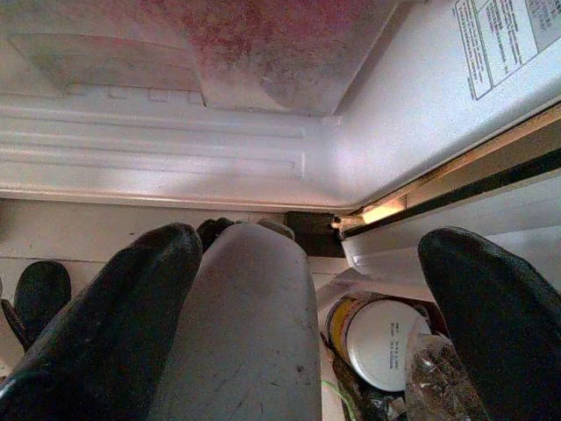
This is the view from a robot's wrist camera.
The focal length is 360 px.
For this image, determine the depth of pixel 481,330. 7.7 cm
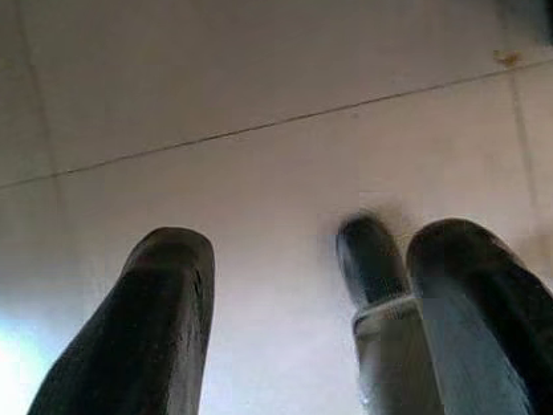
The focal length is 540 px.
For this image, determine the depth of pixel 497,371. 6.7 cm
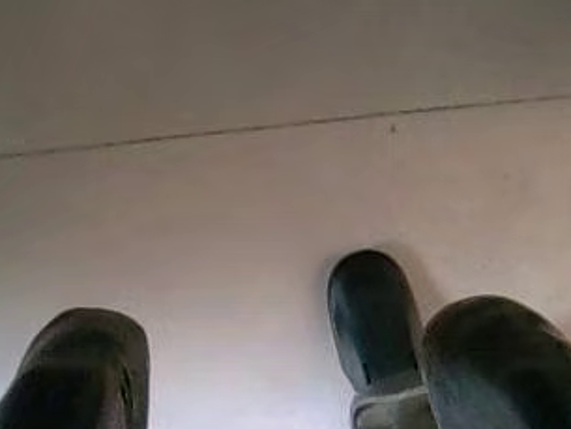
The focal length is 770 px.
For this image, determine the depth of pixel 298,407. 63.3 cm
